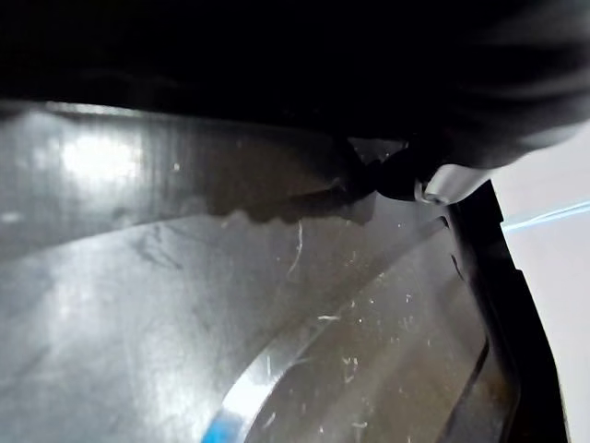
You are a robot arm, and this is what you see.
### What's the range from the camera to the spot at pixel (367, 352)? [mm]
97 millimeters.

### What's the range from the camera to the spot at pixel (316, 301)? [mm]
86 millimeters.

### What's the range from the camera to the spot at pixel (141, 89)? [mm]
60 millimeters.

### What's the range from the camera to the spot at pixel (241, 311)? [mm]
68 millimeters.

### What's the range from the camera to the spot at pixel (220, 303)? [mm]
65 millimeters.

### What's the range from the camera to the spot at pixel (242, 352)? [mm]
66 millimeters.

